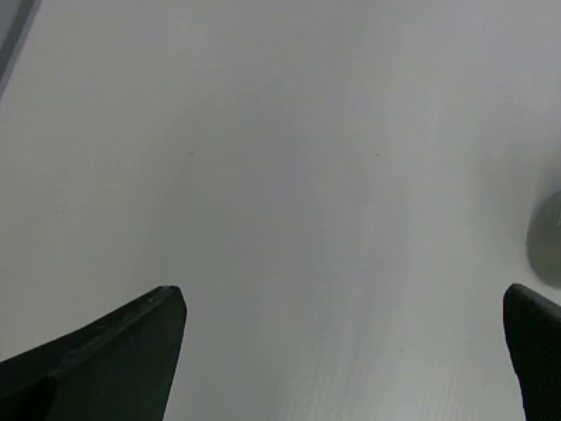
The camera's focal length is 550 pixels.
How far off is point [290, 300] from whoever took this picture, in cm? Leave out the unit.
38.7
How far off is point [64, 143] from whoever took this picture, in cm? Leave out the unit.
40.3
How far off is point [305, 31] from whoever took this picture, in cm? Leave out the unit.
43.7
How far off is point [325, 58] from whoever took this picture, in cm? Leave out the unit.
43.2
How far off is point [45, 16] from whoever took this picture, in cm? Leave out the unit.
42.6
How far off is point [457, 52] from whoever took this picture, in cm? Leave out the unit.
44.2
